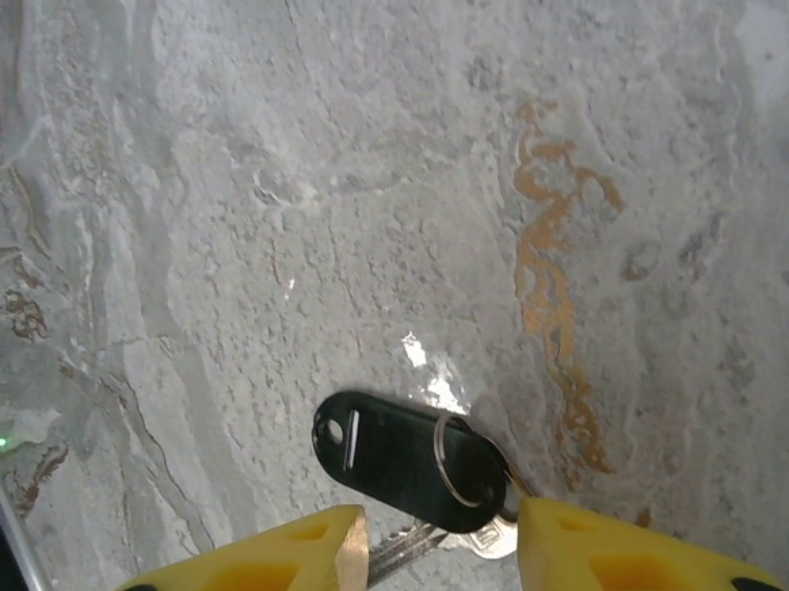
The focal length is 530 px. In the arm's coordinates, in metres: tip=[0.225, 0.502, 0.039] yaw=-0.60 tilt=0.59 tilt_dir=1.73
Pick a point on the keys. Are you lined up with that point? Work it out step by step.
Keys: at (404, 549)
Spot straight below the gripper: (472, 499)
Offset right in the image ≈ -0.020 m
Offset up in the image ≈ -0.016 m
Image right, in the arm's axes = (cos(yaw), sin(yaw)) = (cos(-0.60), sin(-0.60)) = (0.825, -0.565)
Image up, in the arm's axes = (-sin(yaw), cos(yaw)) = (0.565, 0.825)
Move = offset right × image right + offset up × image up = -0.020 × (0.825, -0.565) + (-0.016) × (0.565, 0.825) = (-0.026, -0.002) m
Target = tip + move = (0.225, 0.502) + (-0.026, -0.002) = (0.199, 0.500) m
Length of the move = √((-0.026)² + (-0.002)²) = 0.026 m
Lined up (within 0.02 m)? 0.026 ≥ 0.02, so no
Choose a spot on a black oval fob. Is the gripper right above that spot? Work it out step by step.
Black oval fob: at (387, 452)
Spot straight below the gripper: (472, 499)
Offset right in the image ≈ -0.021 m
Offset up in the image ≈ 0.008 m
Image right, in the arm's axes = (cos(yaw), sin(yaw)) = (cos(-0.60), sin(-0.60)) = (0.825, -0.565)
Image up, in the arm's axes = (-sin(yaw), cos(yaw)) = (0.565, 0.825)
Move = offset right × image right + offset up × image up = -0.021 × (0.825, -0.565) + 0.008 × (0.565, 0.825) = (-0.013, 0.018) m
Target = tip + move = (0.225, 0.502) + (-0.013, 0.018) = (0.212, 0.520) m
Length of the move = √((-0.013)² + 0.018²) = 0.022 m
Lined up (within 0.02 m)? 0.022 ≥ 0.02, so no
